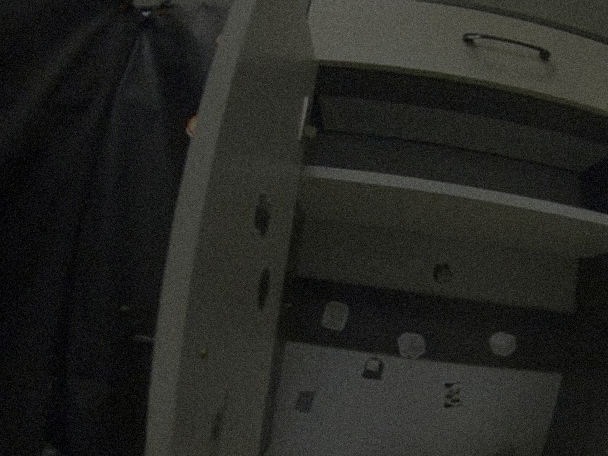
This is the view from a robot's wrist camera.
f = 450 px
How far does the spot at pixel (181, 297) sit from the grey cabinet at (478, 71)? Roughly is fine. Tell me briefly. Estimated: 47 cm.
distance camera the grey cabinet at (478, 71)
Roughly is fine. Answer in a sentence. The depth is 48 cm.
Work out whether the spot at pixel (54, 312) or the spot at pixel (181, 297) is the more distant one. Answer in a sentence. I'd go with the spot at pixel (54, 312).
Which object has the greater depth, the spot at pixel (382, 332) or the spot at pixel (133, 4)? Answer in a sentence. It's the spot at pixel (133, 4).
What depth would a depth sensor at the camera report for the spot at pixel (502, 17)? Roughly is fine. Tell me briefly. About 49 cm from the camera.
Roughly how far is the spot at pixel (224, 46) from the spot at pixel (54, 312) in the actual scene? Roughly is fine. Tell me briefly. Estimated: 64 cm.
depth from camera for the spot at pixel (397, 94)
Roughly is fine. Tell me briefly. About 56 cm.
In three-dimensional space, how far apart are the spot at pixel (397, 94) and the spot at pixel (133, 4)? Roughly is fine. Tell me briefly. Looks like 67 cm.
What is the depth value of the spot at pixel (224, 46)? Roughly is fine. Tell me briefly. About 23 cm from the camera.
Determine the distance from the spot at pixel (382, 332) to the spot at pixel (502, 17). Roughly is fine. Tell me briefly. Around 57 cm.
